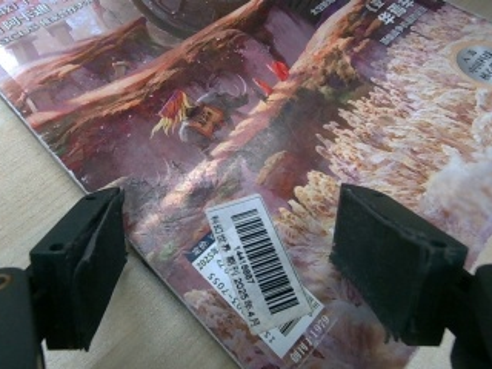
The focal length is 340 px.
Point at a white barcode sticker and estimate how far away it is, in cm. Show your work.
Position in the image: (266, 286)
Endpoints: (230, 204), (281, 323)
Size in the image = √((281 - 230)² + (323 - 204)²) = 129 px
True size ≈ 4.0 cm
Distance from the camera = focal length × true size / size in the image = 340 × 4.0 / 129 = 10.5 cm
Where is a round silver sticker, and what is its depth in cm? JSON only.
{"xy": [486, 65], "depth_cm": 15.0}
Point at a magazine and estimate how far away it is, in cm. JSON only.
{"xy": [223, 105], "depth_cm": 13.3}
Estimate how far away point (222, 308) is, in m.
0.101
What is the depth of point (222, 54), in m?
0.144
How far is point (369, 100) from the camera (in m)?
0.139
